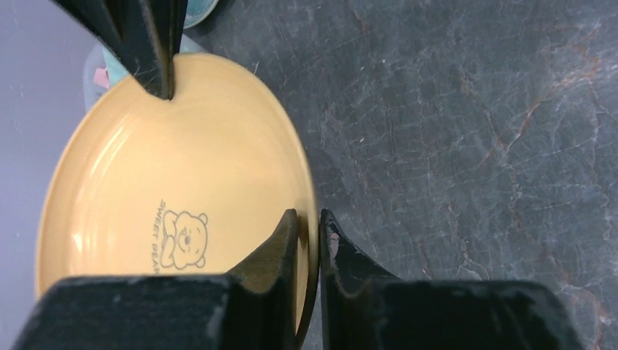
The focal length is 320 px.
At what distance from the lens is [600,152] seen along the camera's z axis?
0.216 meters

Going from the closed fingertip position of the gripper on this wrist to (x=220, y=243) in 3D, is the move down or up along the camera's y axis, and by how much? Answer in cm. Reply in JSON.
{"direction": "down", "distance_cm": 1.9}

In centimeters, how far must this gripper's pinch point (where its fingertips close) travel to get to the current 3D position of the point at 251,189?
3.8

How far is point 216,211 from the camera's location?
17.9 centimetres

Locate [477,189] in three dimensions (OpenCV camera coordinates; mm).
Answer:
(138, 11, 265)

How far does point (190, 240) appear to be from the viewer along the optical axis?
18.6cm

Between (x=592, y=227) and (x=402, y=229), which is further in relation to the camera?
(x=402, y=229)

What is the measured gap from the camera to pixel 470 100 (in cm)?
26.3

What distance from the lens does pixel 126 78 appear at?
7.38 inches

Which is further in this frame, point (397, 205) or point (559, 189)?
point (397, 205)

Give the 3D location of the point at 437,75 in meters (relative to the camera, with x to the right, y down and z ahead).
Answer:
(0.109, -0.089, 0.278)

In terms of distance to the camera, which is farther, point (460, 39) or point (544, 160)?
point (460, 39)

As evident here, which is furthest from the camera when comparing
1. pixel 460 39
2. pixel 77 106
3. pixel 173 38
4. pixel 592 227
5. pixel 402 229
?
pixel 77 106

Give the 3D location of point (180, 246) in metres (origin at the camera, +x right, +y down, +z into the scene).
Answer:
(-0.080, 0.042, 0.188)

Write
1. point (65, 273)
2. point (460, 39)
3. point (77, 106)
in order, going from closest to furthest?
1. point (65, 273)
2. point (460, 39)
3. point (77, 106)

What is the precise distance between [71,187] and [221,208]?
0.363 feet

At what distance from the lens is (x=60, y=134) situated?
53.8 cm

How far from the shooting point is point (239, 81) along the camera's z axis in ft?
0.526

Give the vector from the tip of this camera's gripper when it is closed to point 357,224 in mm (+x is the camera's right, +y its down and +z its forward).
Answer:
(49, 34, 190)

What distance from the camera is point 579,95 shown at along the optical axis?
0.722 ft

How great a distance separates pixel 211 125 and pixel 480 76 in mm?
217

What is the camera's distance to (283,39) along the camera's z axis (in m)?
0.384

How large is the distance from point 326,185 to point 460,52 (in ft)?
0.612

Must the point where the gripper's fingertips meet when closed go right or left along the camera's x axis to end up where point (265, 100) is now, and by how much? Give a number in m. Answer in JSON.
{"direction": "left", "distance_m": 0.021}

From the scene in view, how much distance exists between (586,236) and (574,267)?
0.024 meters

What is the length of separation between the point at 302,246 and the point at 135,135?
0.158 meters

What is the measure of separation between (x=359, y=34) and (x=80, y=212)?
28.6 cm
